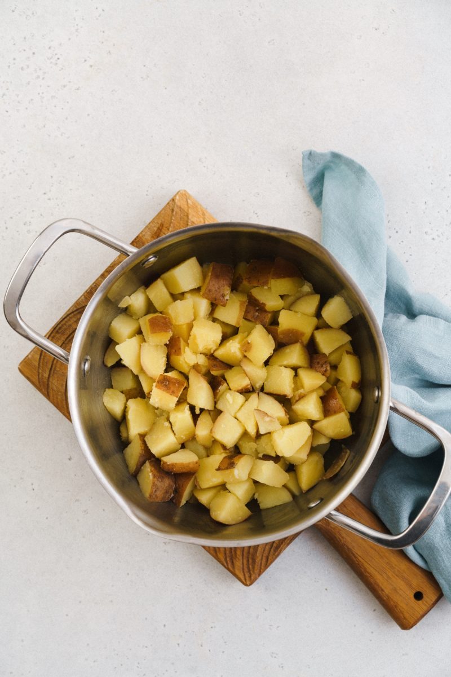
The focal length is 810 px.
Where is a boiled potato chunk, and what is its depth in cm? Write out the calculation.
Location: (228, 508)
Endpoints: (210, 502), (248, 515)
Size in pixels = sqrt((248 - 210)**2 + (515 - 502)**2) = 40 px
Actual size ~ 2.8 cm
Distance from the camera = focal length * actual size / size in pixels = 810 * 2.8 / 40 = 56.7 cm
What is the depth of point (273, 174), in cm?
64.9
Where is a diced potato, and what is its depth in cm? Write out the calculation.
Location: (138, 417)
Endpoints: (131, 441), (141, 398)
Size in pixels = sqrt((141 - 131)**2 + (441 - 398)**2) = 44 px
Actual size ~ 3.1 cm
Distance from the camera = focal length * actual size / size in pixels = 810 * 3.1 / 44 = 57.1 cm
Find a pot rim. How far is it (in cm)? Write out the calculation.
Location: (78, 376)
Endpoints: (78, 324), (376, 451)
Size in pixels = sqrt((376 - 78)**2 + (451 - 324)**2) = 324 px
Actual size ~ 20.7 cm
Distance from the camera = focal length * actual size / size in pixels = 810 * 20.7 / 324 = 51.8 cm
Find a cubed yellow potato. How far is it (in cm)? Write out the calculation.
Location: (310, 471)
Endpoints: (301, 489), (318, 451)
Size in pixels = sqrt((318 - 301)**2 + (489 - 451)**2) = 42 px
Actual size ~ 2.9 cm
Distance from the camera = focal length * actual size / size in pixels = 810 * 2.9 / 42 = 55.9 cm
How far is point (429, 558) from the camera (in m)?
0.604
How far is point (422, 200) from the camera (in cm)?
65.6
